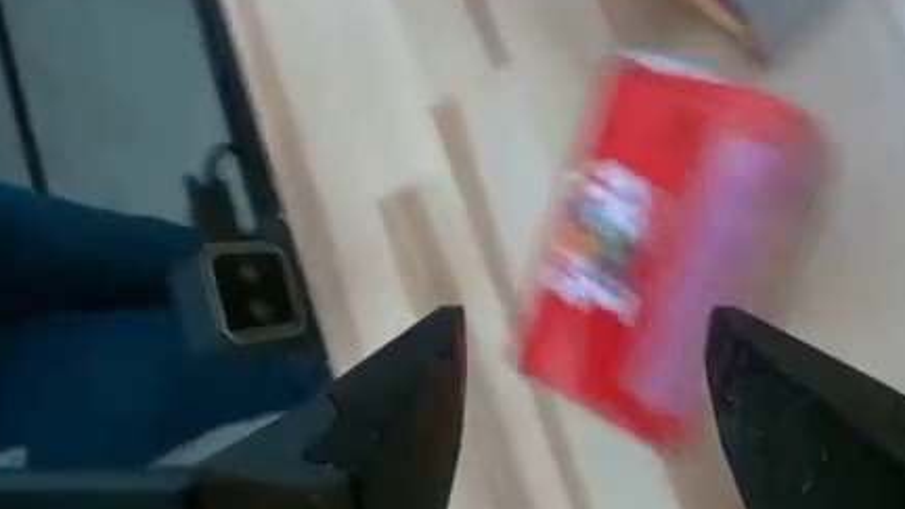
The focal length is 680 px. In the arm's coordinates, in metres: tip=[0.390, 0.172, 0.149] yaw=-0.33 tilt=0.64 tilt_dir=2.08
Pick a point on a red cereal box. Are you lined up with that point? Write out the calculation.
Red cereal box: at (671, 250)
Where the gripper would land if lowered vertically: (640, 322)
Offset right in the picture ≈ 0.006 m
Offset up in the picture ≈ 0.014 m
Picture right, in the arm's axes = (cos(yaw), sin(yaw)) = (cos(-0.33), sin(-0.33)) = (0.946, -0.324)
Picture up, in the arm's axes = (-sin(yaw), cos(yaw)) = (0.324, 0.946)
Move = offset right × picture right + offset up × picture up = 0.006 × (0.946, -0.324) + 0.014 × (0.324, 0.946) = (0.010, 0.011) m
New position = tip + move = (0.390, 0.172) + (0.010, 0.011) = (0.400, 0.183) m
Distance to move = √(0.010² + 0.011²) = 0.015 m
Lined up (within 0.02 m)? 0.015 < 0.02, so yes
